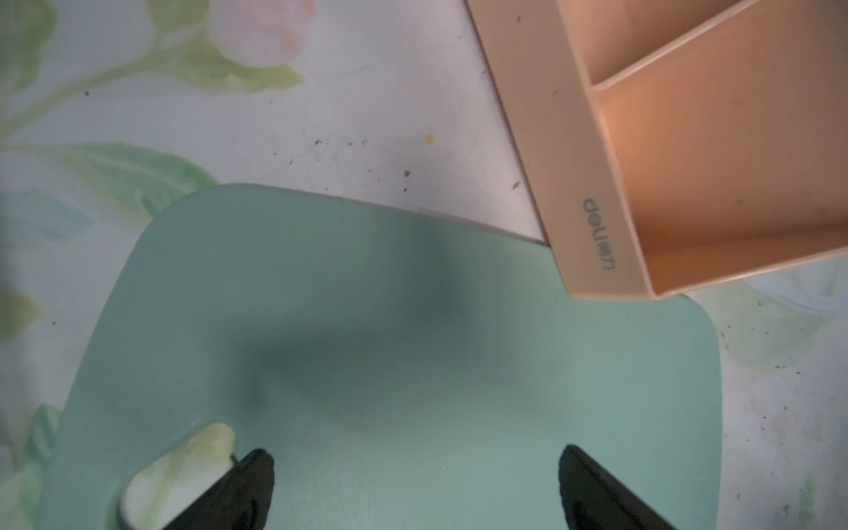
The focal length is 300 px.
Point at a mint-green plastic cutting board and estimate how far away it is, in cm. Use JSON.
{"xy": [390, 346], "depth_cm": 13.7}
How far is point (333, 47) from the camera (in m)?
0.13
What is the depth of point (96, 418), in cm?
10.5
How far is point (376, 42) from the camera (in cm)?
13.9
